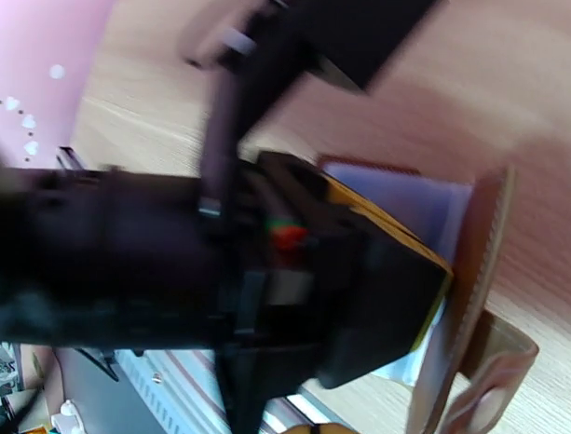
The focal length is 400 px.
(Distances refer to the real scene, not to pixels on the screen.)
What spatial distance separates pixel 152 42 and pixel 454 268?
36.4 centimetres

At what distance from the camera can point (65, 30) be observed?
19.18 inches

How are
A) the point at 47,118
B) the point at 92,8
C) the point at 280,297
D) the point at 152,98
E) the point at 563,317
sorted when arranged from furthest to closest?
the point at 47,118
the point at 92,8
the point at 152,98
the point at 563,317
the point at 280,297

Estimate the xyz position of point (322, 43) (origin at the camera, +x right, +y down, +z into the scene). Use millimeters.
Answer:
(8, -43, 90)

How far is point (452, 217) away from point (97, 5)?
618 mm

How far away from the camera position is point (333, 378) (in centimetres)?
12.5

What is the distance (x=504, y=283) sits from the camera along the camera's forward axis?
15.0 centimetres

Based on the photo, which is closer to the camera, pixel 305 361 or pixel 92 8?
pixel 305 361

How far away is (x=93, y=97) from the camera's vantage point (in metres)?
0.466

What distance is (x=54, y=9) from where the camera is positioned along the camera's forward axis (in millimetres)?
455

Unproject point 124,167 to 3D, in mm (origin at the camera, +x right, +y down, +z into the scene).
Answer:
(-167, -53, 380)

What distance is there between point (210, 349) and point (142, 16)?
0.416 meters

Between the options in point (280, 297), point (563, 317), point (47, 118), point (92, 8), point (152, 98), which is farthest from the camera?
point (47, 118)

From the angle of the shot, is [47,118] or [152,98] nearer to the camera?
[152,98]

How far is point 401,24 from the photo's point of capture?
92 millimetres

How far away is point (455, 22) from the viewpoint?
0.165 meters

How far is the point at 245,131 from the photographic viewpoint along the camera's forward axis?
0.099 meters

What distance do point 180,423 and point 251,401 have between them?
263 millimetres

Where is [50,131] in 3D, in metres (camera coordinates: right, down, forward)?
(-0.393, -0.148, 0.550)

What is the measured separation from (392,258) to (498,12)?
0.460 ft

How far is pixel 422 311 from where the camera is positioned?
0.411 ft

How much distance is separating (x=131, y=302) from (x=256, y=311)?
3.5cm

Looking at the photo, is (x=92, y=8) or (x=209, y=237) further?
(x=92, y=8)
